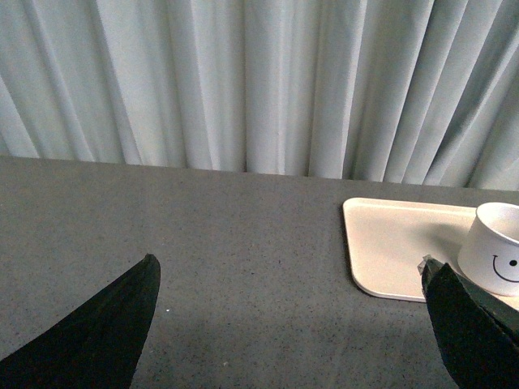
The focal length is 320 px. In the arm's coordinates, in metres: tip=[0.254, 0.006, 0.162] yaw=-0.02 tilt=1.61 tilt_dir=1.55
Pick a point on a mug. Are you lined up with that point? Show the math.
Mug: at (489, 253)
Where the gripper would land if lowered vertically: below the image
Offset right in the image: about 0.262 m
Offset up in the image: about 0.217 m
Image right, in the arm's axes = (cos(yaw), sin(yaw)) = (cos(-0.02), sin(-0.02)) = (1.000, -0.020)
Image up, in the arm's axes = (-sin(yaw), cos(yaw)) = (0.020, 1.000)
Move = offset right * image right + offset up * image up = 0.262 * (1.000, -0.020) + 0.217 * (0.020, 1.000) = (0.266, 0.212) m
New position = tip + move = (0.254, 0.006) + (0.266, 0.212) = (0.520, 0.218) m
Distance to move = sqrt(0.266^2 + 0.212^2) = 0.340 m
Lined up (within 0.02 m)? 0.340 >= 0.02, so no
